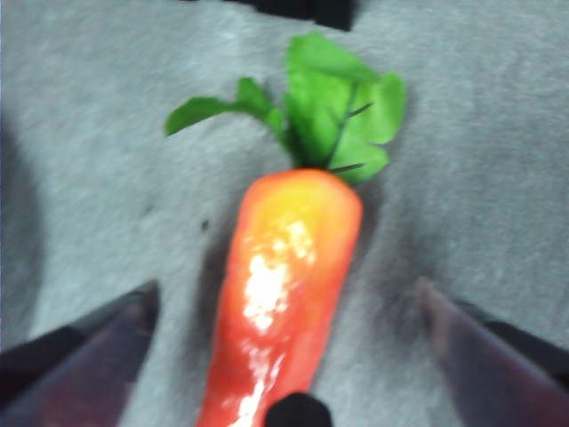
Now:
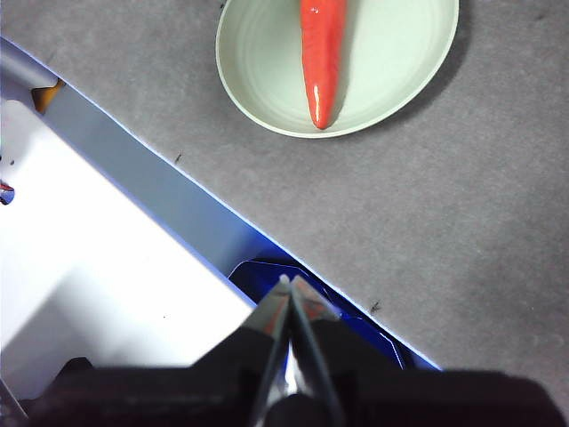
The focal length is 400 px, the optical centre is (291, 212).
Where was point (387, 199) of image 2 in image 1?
out of view
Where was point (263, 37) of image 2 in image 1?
out of view
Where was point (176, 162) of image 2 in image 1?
out of view
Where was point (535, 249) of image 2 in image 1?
out of view
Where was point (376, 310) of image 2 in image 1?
out of view
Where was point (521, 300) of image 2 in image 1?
out of view
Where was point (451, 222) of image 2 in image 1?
out of view
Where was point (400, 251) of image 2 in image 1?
out of view
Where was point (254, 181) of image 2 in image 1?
out of view
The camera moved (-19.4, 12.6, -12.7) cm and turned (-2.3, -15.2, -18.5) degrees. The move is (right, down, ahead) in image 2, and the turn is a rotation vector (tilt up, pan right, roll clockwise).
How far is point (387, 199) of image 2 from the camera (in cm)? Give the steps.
In image 1: out of view, so can't triangulate
Estimated depth ≈ 30.2 cm
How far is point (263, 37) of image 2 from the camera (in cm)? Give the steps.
In image 1: out of view, so can't triangulate
Estimated depth ≈ 36.9 cm
